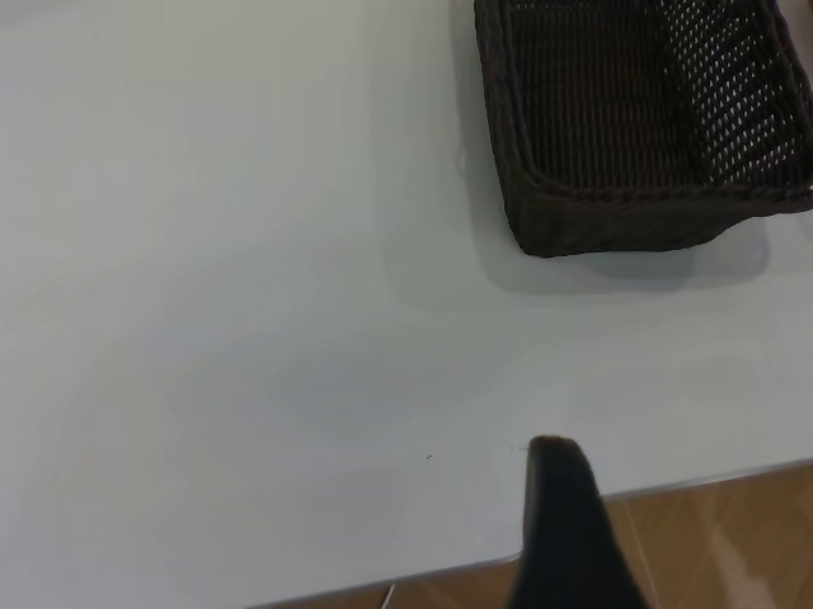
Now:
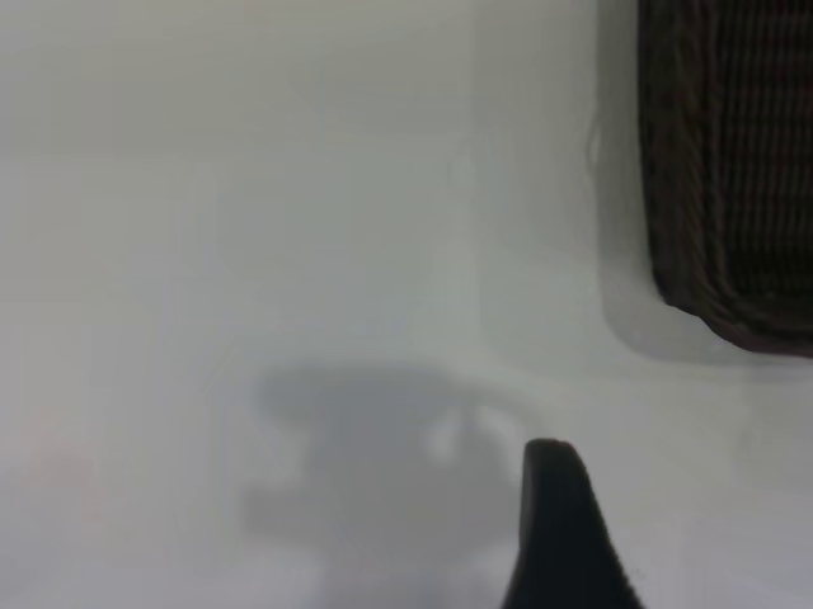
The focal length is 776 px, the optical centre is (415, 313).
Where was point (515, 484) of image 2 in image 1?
[420, 393]
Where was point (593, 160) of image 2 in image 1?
[461, 167]
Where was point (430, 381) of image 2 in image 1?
[345, 322]
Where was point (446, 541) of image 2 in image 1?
[365, 441]
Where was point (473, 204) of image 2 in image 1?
[373, 200]
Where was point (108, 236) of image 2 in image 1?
[86, 236]
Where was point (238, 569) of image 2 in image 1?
[185, 476]
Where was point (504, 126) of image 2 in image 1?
[393, 149]
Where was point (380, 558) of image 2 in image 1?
[309, 459]
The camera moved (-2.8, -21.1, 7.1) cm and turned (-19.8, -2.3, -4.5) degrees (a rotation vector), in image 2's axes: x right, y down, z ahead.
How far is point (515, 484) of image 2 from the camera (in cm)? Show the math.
In image 1: (420, 393)
Lens distortion: small
With the camera's turn undone = (420, 393) rotated by (19.8, 2.3, 4.5) degrees = (456, 122)
Parallax in y = 122 - 484 = -362 px
Pixels from centre = 122 - 313 = -191 px
Depth = (focal length * move down - pixels from centre * move ahead) / parallax = (776 * (-21.1) - (-191) * 7.1) / (-362) = (-16373.6 - (-1356.1)) / (-362) = -15017.5 / (-362) = 41.5 cm
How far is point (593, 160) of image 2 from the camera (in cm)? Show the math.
In image 1: (461, 167)
Lens distortion: small
With the camera's turn undone = (461, 167) rotated by (19.8, 2.3, 4.5) degrees = (526, -138)
Parallax in y = -138 - 160 = -298 px
Pixels from centre = -138 - 313 = -451 px
Depth = (focal length * move down - pixels from centre * move ahead) / parallax = (776 * (-21.1) - (-451) * 7.1) / (-298) = (-16373.6 - (-3202.1)) / (-298) = -13171.5 / (-298) = 44.2 cm
